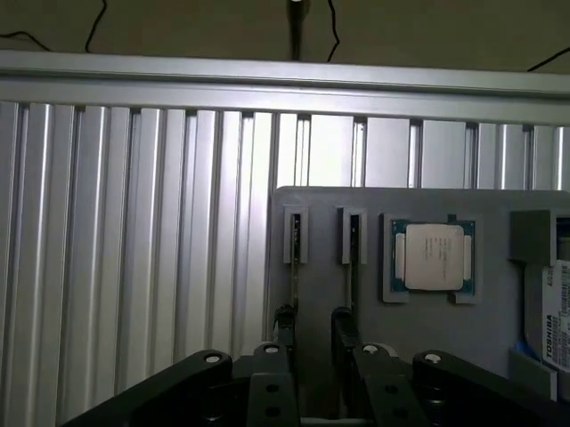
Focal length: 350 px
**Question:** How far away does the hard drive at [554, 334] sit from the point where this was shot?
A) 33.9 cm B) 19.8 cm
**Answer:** B)

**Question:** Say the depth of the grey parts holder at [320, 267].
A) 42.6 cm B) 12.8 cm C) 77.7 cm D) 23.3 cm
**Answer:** D)

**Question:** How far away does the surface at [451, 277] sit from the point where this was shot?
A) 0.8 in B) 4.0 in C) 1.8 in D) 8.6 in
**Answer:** D)

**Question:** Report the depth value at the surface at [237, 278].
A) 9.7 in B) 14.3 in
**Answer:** A)

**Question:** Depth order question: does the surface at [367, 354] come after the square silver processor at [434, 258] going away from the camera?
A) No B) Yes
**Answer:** A)

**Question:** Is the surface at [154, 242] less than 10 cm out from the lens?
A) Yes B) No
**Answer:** B)

